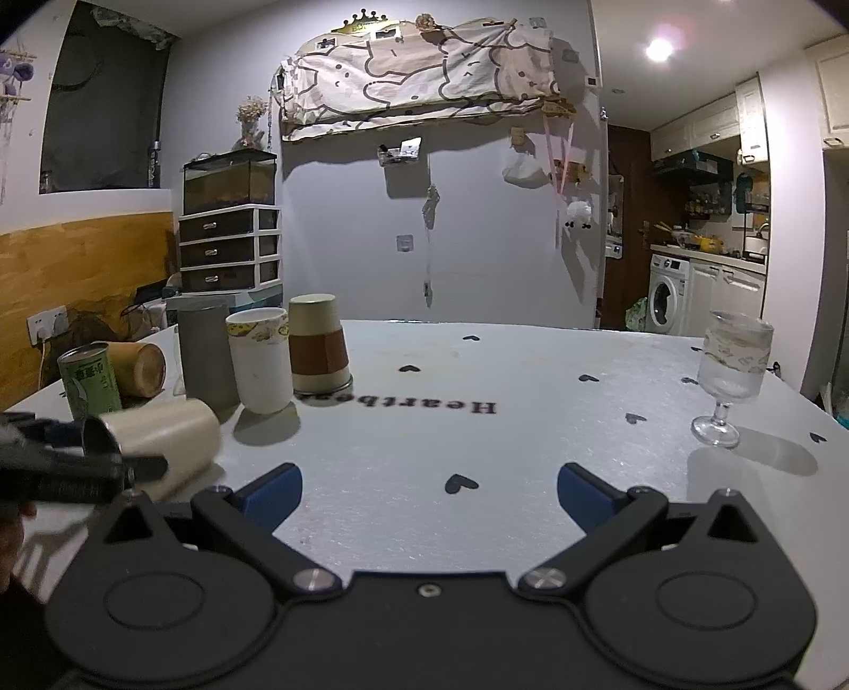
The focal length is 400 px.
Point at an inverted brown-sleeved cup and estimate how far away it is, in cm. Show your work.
Pixel: (319, 345)
Opposite edges: (313, 294), (323, 394)
Size in the image = √((323 - 313)² + (394 - 294)²) = 100 px
True size ≈ 11.5 cm
Distance from the camera = focal length · true size / size in the image = 400 · 11.5 / 100 = 46.0 cm
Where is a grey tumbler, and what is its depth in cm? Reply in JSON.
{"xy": [207, 353], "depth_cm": 37.8}
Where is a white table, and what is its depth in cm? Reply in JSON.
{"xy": [531, 382], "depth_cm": 47.7}
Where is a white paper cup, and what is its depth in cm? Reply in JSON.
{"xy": [260, 359], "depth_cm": 35.9}
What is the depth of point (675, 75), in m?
1.489
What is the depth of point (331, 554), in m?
0.216
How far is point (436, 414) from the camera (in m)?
0.398
